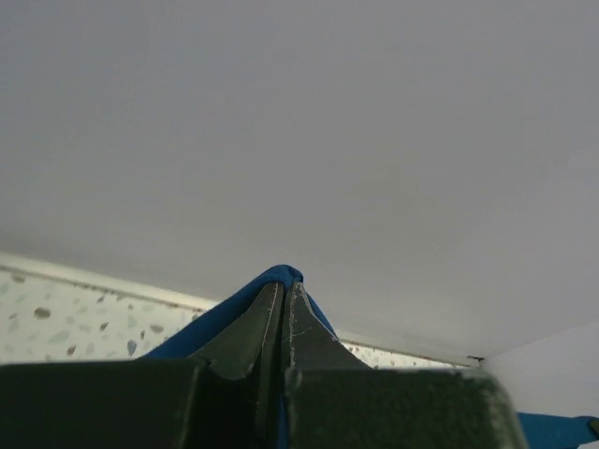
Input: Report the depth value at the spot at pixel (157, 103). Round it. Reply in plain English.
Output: I'd estimate 0.33 m.
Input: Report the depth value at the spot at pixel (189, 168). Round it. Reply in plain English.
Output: I'd estimate 0.40 m.
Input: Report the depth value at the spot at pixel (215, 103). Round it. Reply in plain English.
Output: I'd estimate 0.34 m.
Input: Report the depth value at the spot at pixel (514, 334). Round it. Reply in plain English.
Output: I'd estimate 0.82 m.
